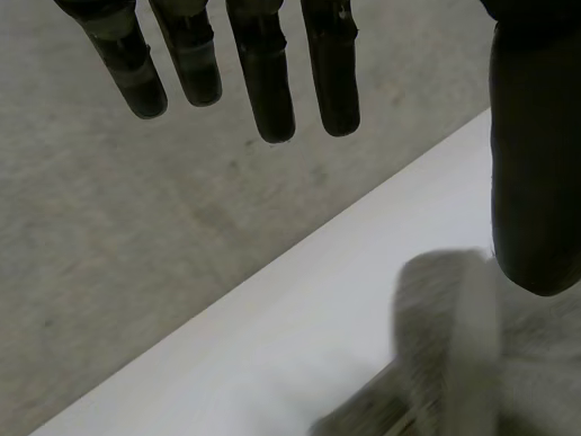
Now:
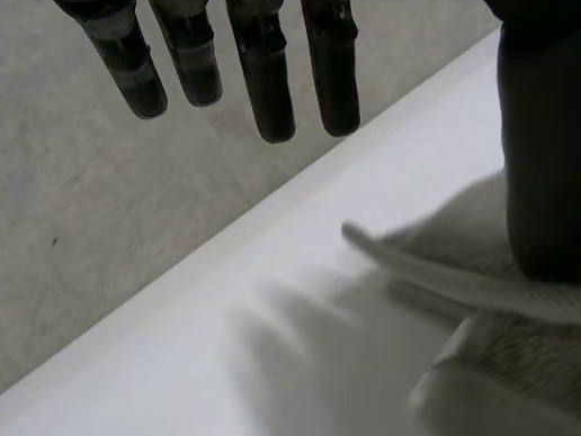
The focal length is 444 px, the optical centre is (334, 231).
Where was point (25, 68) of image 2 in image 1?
[35, 172]
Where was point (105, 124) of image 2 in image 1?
[101, 220]
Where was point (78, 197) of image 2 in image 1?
[72, 284]
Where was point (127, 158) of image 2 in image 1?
[119, 249]
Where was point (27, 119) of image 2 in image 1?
[33, 217]
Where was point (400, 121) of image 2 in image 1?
[360, 226]
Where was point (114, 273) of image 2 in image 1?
[98, 352]
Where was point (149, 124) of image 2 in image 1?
[140, 219]
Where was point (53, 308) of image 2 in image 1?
[40, 385]
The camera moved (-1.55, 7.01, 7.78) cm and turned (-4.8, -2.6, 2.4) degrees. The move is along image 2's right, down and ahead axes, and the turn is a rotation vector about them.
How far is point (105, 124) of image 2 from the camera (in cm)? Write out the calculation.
Same point in image 1: (101, 220)
Lens distortion: small
With the camera's turn undone = (101, 220) rotated by (4.8, 2.6, -2.4) degrees = (124, 192)
Shift in y = 192 - 124 = 68 px
Pixels from centre = 192 - 231 = -39 px
Depth = (focal length × move down - pixels from centre × move ahead) / shift = (444 × 7.01 - (-39) × 7.78) / 68 = (3112.44 - (-303.42)) / 68 = 3415.86 / 68 = 50.2 cm
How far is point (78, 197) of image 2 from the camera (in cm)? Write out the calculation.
Same point in image 1: (72, 284)
Lens distortion: small
With the camera's turn undone = (72, 284) rotated by (4.8, 2.6, -2.4) degrees = (102, 256)
Shift in y = 256 - 197 = 59 px
Pixels from centre = 256 - 231 = 25 px
Depth = (focal length × move down - pixels from centre × move ahead) / shift = (444 × 7.01 - 25 × 7.78) / 59 = (3112.44 - 194.5) / 59 = 2917.94 / 59 = 49.5 cm
